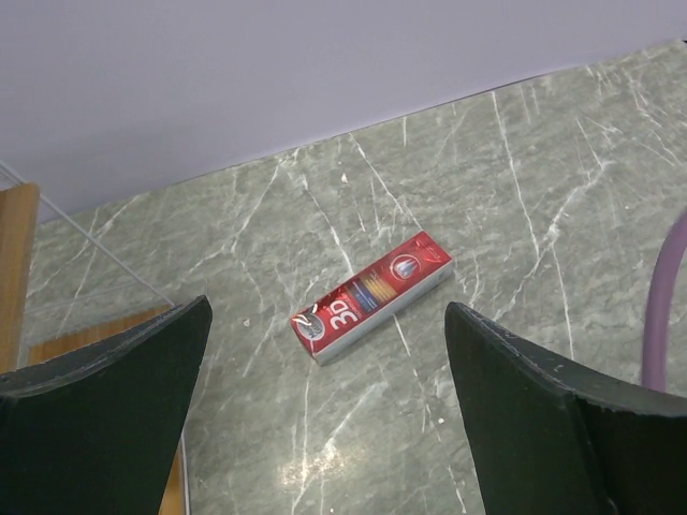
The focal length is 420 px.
(1) I'm curious how wide the red box at [378, 292] is. Answer in a sentence.
Solution: Edge to edge, the red box at [378, 292] spans 0.063 metres.
(2) How long is the red box at [378, 292], as best you can tell? Answer in a sentence.
Solution: The true length of the red box at [378, 292], not its pixel size, is 0.194 metres.
